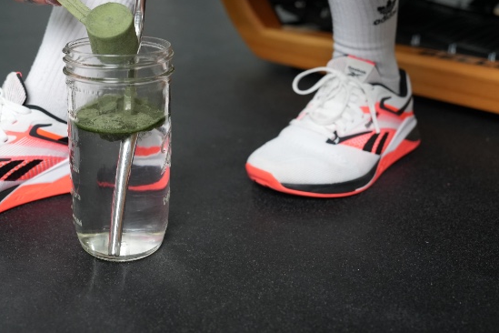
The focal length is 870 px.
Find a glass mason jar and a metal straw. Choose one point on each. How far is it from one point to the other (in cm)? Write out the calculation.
Glass mason jar: at (118, 141), depth ≈ 66.5 cm
Metal straw: at (126, 143), depth ≈ 66.0 cm
Offset in the image plane ≈ 0.6 cm
Depth offset = 66.5 - 66.0 = 0.5 cm
Distance = √(offset in the image plane² + depth offset²) = √(0.6² + 0.5²) = 0.8 cm
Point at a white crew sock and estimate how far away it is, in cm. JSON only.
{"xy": [72, 30], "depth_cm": 79.4}
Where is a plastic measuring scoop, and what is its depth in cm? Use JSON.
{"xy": [104, 25], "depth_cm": 62.9}
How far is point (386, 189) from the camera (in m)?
0.853
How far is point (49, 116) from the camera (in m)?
0.802
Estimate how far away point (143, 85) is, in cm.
66.0
